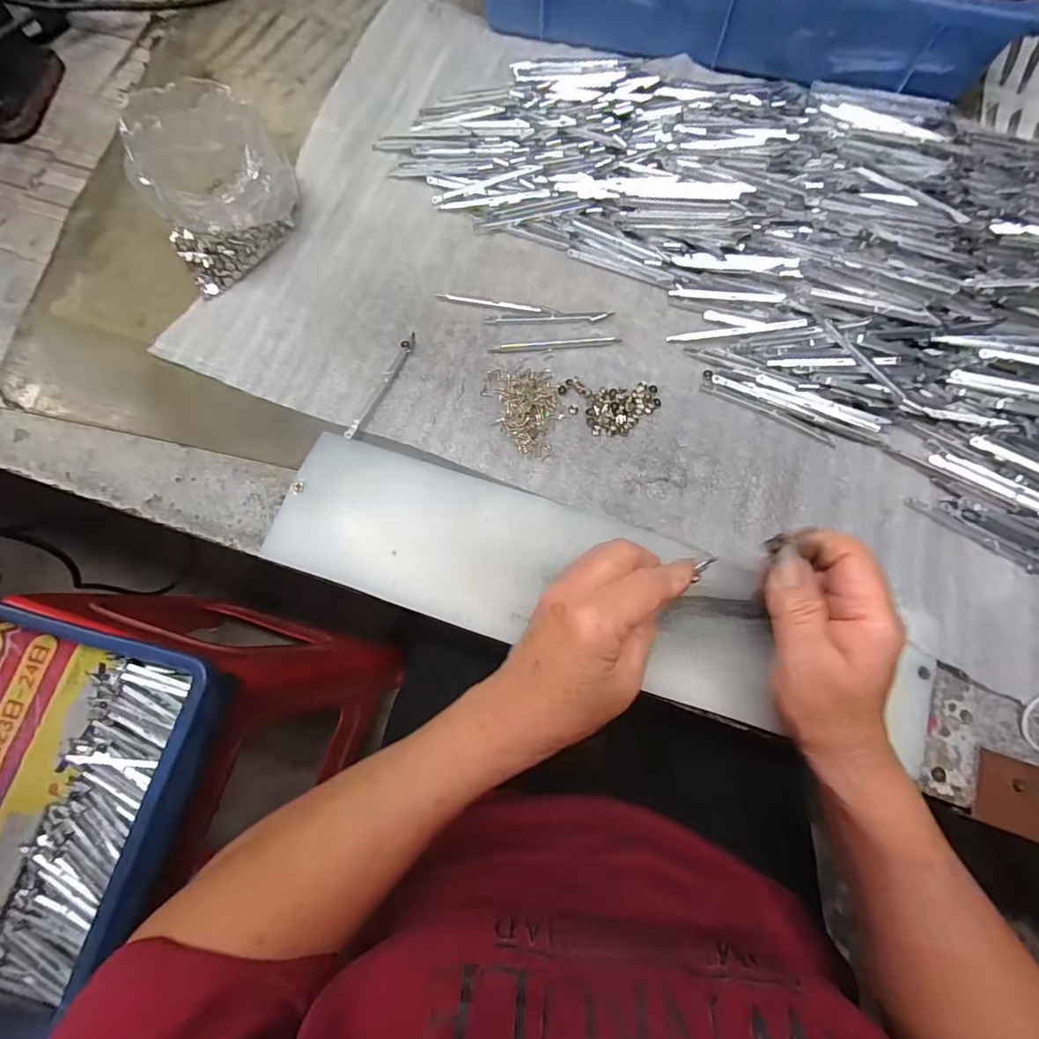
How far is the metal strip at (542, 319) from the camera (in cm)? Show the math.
Endpoints: (486, 320), (612, 316)
True span ≈ 9.1 cm
Apparent span = √((612 − 486)² + (320 − 316)²) = 126 px
Focal length ≈ 510 px
Distance = focal length × true span / apparent span = 510 × 9.1 / 126 = 36.8 cm
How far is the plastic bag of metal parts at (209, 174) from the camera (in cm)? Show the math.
Endpoints: (136, 90), (250, 272)
True span ≈ 15.4 cm
Apparent span = √((250 − 136)² + (272 − 90)²) = 215 px
Distance = focal length × true span / apparent span = 510 × 15.4 / 215 = 36.5 cm
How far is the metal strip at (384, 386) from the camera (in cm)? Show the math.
Endpoints: (415, 334), (349, 440)
True span ≈ 8.7 cm
Apparent span = √((415 − 349)² + (440 − 334)²) = 125 px
Distance = focal length × true span / apparent span = 510 × 8.7 / 125 = 35.5 cm
